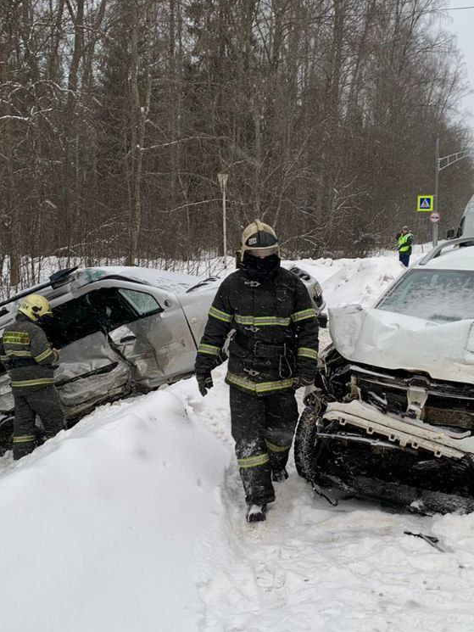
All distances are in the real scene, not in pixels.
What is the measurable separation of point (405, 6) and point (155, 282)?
36.2m

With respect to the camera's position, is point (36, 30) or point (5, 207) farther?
point (36, 30)

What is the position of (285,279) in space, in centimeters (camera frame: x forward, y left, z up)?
(428, -31, 23)

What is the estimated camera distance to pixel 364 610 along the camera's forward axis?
120 inches

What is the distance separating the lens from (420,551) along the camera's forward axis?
11.8ft

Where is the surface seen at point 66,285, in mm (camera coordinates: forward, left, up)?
(6872, 1732, 308)

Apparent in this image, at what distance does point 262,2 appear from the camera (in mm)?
22979

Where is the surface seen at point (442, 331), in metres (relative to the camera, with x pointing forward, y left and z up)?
(4.16, -1.29, -0.10)

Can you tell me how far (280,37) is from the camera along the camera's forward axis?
2292 cm

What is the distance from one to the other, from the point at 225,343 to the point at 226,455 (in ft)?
3.02

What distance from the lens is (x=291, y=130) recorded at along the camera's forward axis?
23.0 m

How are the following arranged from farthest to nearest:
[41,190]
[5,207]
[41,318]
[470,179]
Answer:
[470,179] > [41,190] > [5,207] > [41,318]

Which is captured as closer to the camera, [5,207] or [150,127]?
[5,207]

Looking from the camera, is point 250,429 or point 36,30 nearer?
point 250,429

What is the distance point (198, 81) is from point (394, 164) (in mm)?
13670

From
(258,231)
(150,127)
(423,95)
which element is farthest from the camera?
(423,95)

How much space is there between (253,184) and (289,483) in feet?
60.7

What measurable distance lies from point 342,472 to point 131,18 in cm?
1661

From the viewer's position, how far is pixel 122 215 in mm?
18462

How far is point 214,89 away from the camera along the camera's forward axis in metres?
22.3

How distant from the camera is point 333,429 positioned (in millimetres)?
4156

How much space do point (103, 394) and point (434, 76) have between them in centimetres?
3951

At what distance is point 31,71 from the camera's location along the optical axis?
50.0 ft
